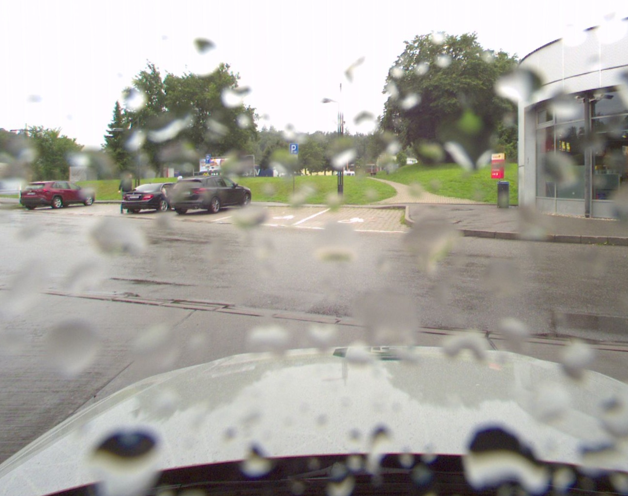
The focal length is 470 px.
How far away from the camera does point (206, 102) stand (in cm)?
5240

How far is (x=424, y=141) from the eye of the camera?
43.8 meters

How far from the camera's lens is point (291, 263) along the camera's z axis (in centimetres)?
830

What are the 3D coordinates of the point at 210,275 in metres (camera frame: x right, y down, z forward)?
(-1.55, 0.37, 7.62)

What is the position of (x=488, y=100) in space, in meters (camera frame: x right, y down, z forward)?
(16.35, -13.37, 40.78)

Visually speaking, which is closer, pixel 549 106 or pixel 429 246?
pixel 429 246

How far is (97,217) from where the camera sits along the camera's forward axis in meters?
20.9

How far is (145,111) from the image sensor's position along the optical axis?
51871 mm

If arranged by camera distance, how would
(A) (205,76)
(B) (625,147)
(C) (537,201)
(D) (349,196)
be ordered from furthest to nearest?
(A) (205,76), (D) (349,196), (B) (625,147), (C) (537,201)

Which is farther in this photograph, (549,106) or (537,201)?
(537,201)

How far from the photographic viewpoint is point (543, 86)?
14.0 m

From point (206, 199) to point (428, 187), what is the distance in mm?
12957

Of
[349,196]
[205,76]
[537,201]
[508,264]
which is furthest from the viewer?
[205,76]

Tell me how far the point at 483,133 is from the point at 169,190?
26434 millimetres

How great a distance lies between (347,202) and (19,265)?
51.1 ft

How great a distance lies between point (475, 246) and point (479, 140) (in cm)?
3243

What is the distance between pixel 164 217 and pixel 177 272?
12.8m

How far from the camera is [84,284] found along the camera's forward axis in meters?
7.26

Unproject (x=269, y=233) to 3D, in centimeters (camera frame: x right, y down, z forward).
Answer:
(-114, -42, 1286)

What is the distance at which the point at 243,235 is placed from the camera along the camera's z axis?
12.5 m

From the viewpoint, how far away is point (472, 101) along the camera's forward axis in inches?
1533

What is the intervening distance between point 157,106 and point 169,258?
1970 inches
